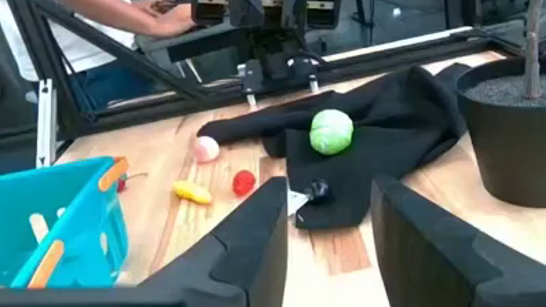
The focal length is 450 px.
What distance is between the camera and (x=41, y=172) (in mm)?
426

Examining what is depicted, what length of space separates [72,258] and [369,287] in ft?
0.682

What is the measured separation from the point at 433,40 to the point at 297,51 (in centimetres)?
25.9

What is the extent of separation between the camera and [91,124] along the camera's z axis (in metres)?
0.777

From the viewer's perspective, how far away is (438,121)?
0.488 metres

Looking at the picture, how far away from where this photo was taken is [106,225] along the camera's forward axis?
0.378m

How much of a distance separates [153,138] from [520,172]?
0.522 meters

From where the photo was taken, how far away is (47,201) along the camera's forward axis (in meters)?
0.436

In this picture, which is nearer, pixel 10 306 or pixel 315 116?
pixel 10 306

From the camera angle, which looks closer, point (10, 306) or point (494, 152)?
point (10, 306)

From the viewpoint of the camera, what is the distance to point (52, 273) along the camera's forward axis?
288mm

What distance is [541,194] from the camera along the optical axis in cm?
35.2

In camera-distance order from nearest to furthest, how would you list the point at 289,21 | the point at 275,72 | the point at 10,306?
the point at 10,306
the point at 289,21
the point at 275,72

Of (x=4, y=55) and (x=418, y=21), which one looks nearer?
(x=4, y=55)

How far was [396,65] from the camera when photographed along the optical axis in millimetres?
759

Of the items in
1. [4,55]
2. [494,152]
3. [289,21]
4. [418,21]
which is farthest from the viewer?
[418,21]

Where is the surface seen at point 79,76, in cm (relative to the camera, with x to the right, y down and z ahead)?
(-35.8, -14.3, 83.0)

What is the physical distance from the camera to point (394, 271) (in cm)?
8.9

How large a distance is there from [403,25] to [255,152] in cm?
303.7

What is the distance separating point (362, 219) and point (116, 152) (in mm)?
430

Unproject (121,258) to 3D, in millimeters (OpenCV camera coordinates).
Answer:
(-135, 93, 414)

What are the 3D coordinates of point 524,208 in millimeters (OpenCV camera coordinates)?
(209, 46, 364)

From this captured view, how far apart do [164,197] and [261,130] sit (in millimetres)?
153
